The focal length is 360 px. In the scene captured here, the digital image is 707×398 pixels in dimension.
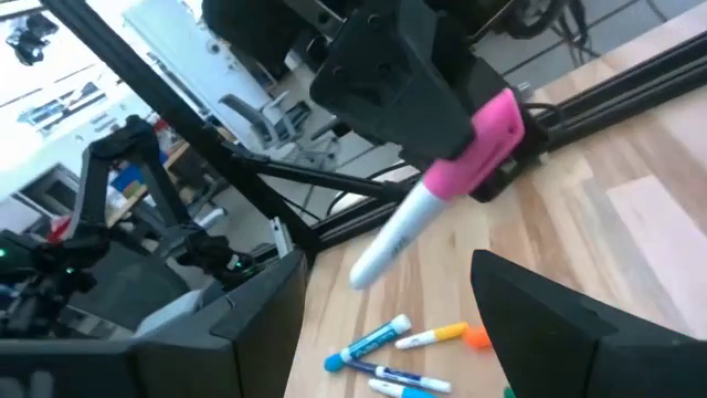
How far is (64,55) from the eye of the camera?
3725 mm

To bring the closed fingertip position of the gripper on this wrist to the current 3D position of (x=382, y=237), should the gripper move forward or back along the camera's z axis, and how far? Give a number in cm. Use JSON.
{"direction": "forward", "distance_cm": 1.8}

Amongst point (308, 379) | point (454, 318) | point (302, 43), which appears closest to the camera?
point (302, 43)

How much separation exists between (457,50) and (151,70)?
479 millimetres

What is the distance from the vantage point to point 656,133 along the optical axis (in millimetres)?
393

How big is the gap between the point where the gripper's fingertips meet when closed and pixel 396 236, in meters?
0.017

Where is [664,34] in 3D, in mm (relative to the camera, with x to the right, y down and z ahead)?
(434, -232, 496)

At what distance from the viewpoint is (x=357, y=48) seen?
14.7 centimetres

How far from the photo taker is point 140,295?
134.7cm

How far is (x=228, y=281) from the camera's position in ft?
2.567

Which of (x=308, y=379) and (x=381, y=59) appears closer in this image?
(x=381, y=59)

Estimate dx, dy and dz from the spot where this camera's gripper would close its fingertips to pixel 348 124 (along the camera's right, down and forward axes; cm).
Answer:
(-1.3, -5.1, 4.3)

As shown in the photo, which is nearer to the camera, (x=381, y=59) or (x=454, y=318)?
(x=381, y=59)

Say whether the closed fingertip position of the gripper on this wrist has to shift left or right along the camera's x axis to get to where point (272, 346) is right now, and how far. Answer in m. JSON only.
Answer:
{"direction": "left", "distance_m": 0.028}

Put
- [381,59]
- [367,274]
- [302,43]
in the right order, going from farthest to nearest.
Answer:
1. [302,43]
2. [381,59]
3. [367,274]

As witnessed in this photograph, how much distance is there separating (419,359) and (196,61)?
14.072 feet

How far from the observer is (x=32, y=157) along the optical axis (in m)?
3.482

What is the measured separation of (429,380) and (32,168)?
451.5 cm

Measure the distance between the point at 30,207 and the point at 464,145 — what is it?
449.7 cm

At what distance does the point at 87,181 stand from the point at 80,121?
13.280 feet

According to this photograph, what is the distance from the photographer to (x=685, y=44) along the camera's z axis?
1.419ft

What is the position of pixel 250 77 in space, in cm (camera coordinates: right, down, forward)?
(-120.5, -142.0, 411.8)

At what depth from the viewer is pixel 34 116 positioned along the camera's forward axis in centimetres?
353.5

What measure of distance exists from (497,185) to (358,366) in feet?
0.957

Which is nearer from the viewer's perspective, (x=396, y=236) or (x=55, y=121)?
(x=396, y=236)

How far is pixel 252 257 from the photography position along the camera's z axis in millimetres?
796

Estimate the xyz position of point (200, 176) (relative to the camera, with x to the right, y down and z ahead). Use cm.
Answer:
(-181.5, -28.9, 420.0)
